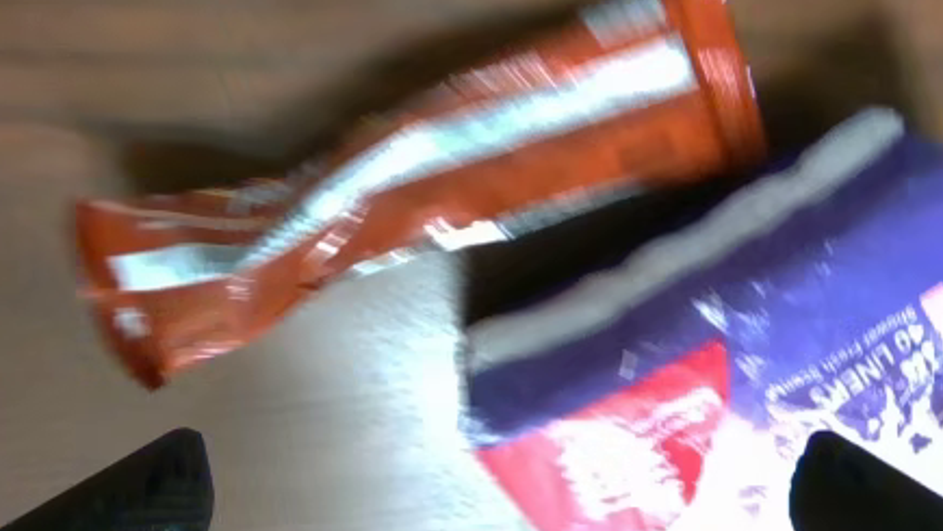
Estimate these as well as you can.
Query: In which lateral direction, left or right, does the packet at (x=811, y=315) sit relative to the gripper? Answer in a sentence.
Result: I'd say right.
Query: Along the viewing direction, how far away is the packet at (x=811, y=315)? Tell me briefly.
Result: Maybe 0.151m.
